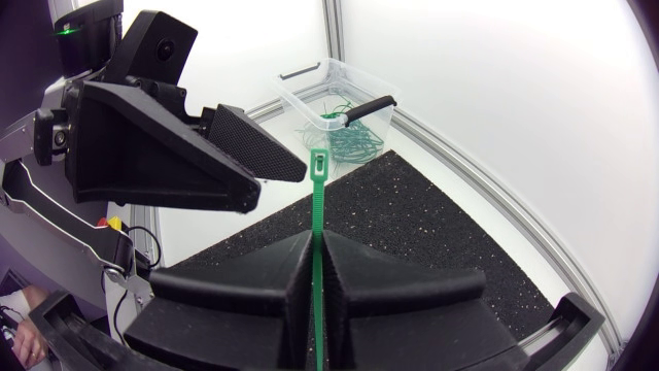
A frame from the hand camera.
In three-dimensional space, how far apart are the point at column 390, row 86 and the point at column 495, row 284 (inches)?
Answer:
17.2
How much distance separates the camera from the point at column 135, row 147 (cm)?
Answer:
7.1
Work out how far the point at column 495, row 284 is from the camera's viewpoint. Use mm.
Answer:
290
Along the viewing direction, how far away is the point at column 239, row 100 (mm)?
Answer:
668
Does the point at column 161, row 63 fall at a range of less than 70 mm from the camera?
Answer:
no
